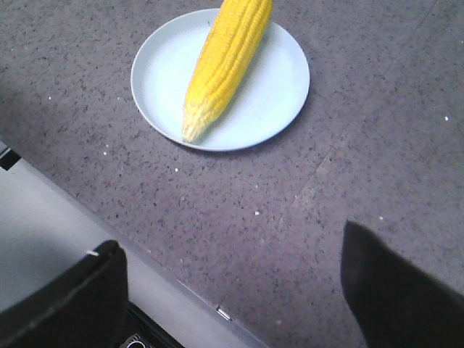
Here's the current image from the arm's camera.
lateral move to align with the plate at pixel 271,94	4.0cm right
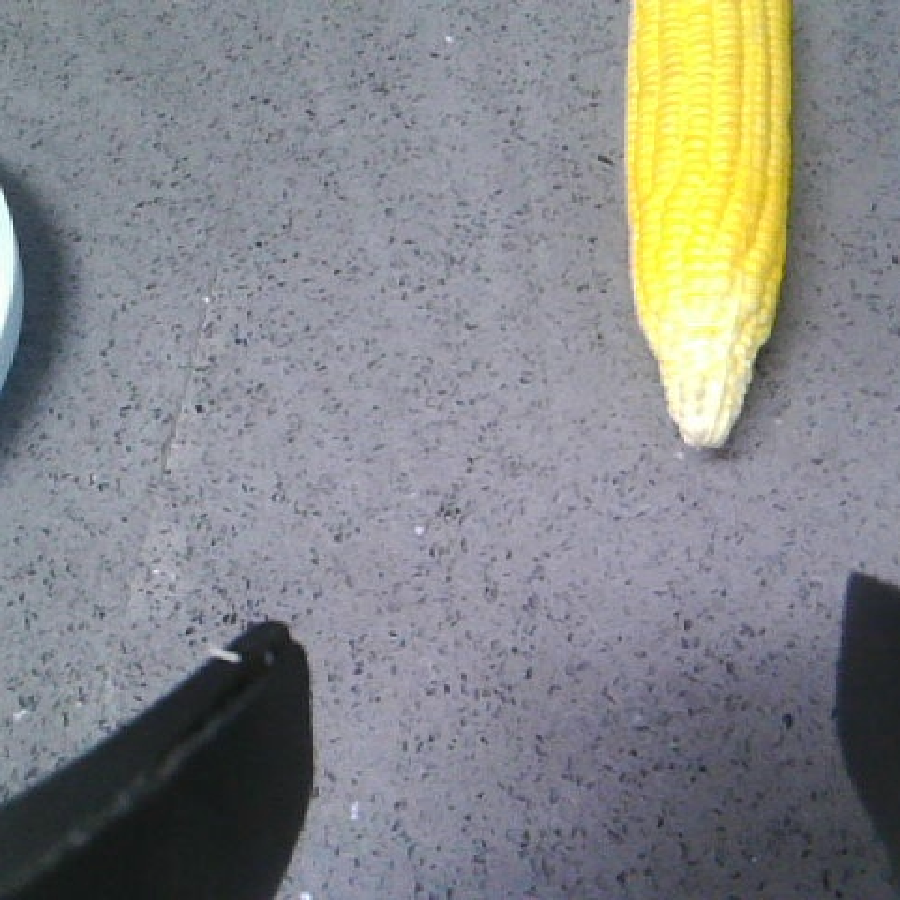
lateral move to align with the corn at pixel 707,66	3.8cm right
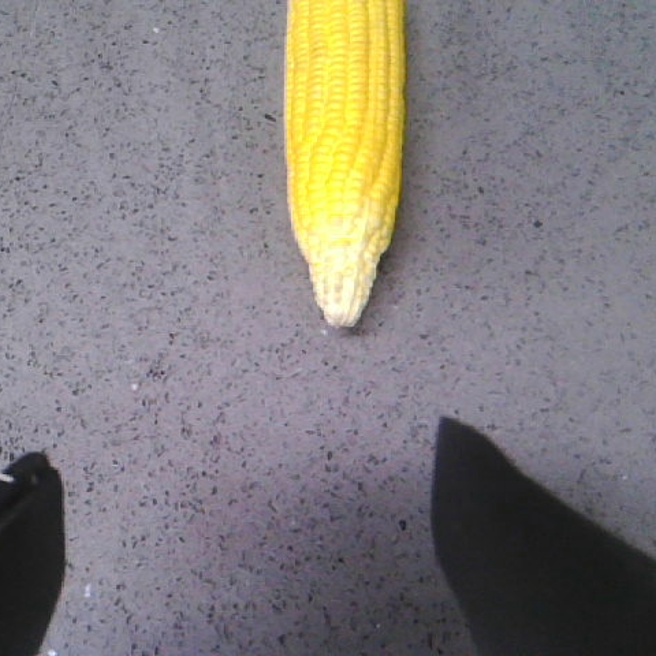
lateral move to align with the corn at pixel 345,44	3.8cm right
